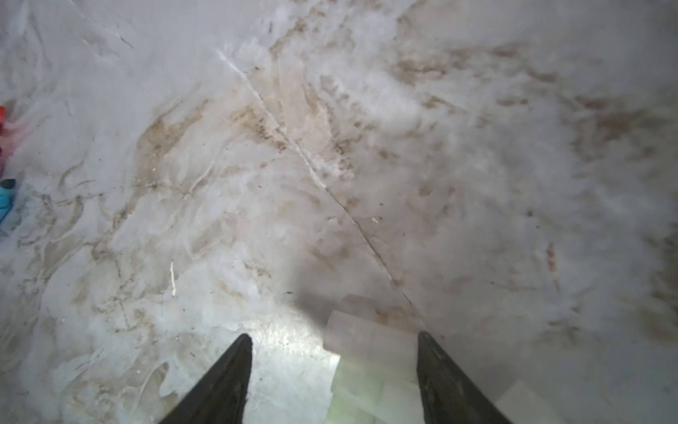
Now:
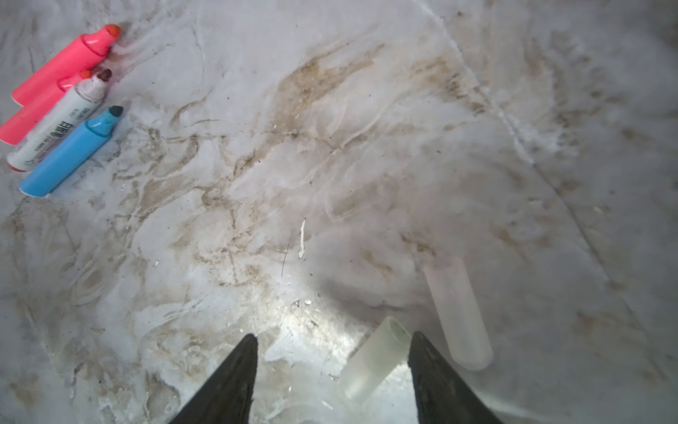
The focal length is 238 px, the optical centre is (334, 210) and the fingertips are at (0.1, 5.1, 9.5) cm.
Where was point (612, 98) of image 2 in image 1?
[368, 126]
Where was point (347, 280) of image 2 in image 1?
[211, 310]
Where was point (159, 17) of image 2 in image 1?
[37, 93]
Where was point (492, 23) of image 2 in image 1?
[279, 73]
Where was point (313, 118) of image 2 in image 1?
[166, 169]
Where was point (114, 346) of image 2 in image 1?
[38, 407]
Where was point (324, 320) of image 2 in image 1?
[200, 350]
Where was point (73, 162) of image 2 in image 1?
out of view
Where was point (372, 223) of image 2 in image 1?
[222, 256]
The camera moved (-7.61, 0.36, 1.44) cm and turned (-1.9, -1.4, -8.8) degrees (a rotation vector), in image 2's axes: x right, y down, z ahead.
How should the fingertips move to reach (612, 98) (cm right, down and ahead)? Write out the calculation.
In image 1: (368, 126)
Lens distortion: small
Without the rotation = (368, 126) rotated by (1.9, 1.4, 8.8) degrees = (388, 123)
Shift in x = 388 − 612 = -224 px
Pixels from centre = 388 − 334 = 54 px
Depth = (focal length × move right − pixels from centre × move ahead) / shift = (238 × (-7.61) − 54 × 1.44) / (-224) = (-1811.18 − 77.76) / (-224) = -1888.94 / (-224) = 8.4 cm
Right of the camera ≈ 9.9 cm
Down from the camera ≈ -3.7 cm
Offset = (right, down, depth) − fingertips = (9.9, -3.7, 8.4) − (0.1, 5.1, 9.5) = (9.8, -8.8, -1.1) cm
Between the fingers? no
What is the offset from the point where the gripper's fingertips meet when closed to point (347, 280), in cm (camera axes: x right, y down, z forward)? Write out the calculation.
In image 1: (211, 310)
Lens distortion: small
Without the rotation = (211, 310) rotated by (1.9, 1.4, 8.8) degrees = (207, 281)
Shift in x = 207 − 347 = -140 px
Pixels from centre = 207 − 334 = -127 px
Depth = (focal length × move right − pixels from centre × move ahead) / shift = (238 × (-7.61) − (-127) × 1.44) / (-140) = (-1811.18 − (-182.88)) / (-140) = -1628.3 / (-140) = 11.6 cm
Right of the camera ≈ 0.6 cm
Down from the camera ≈ 3.2 cm
Offset = (right, down, depth) − fingertips = (0.6, 3.2, 11.6) − (0.1, 5.1, 9.5) = (0.5, -1.9, 2.1) cm
Between the fingers? no
